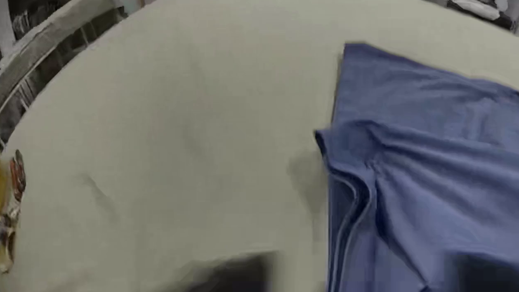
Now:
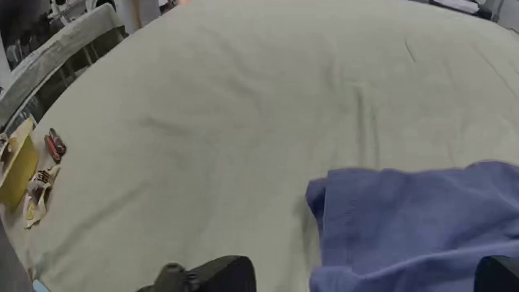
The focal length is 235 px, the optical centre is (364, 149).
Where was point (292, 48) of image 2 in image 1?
[271, 67]
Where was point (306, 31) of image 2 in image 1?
[297, 39]
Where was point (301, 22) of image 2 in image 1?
[294, 24]
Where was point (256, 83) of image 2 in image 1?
[209, 127]
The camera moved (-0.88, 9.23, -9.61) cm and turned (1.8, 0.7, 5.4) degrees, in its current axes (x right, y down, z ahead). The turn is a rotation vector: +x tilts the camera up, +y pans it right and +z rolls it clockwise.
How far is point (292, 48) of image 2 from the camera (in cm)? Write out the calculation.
Match in image 1: (271, 67)
Lens distortion: too large to triangulate
Depth ~ 38.4 cm
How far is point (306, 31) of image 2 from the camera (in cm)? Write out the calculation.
Match in image 1: (297, 39)
Lens distortion: too large to triangulate
Depth ~ 45.4 cm
